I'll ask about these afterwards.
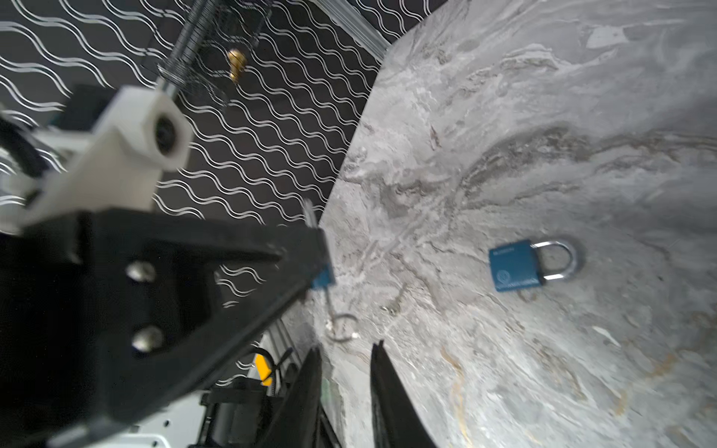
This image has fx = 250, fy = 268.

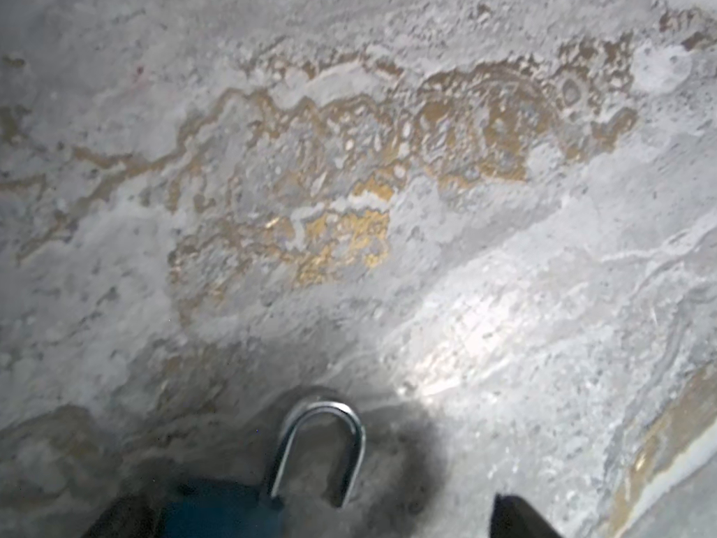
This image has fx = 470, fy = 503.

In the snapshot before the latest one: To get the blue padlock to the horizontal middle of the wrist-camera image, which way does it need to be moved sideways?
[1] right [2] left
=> [2]
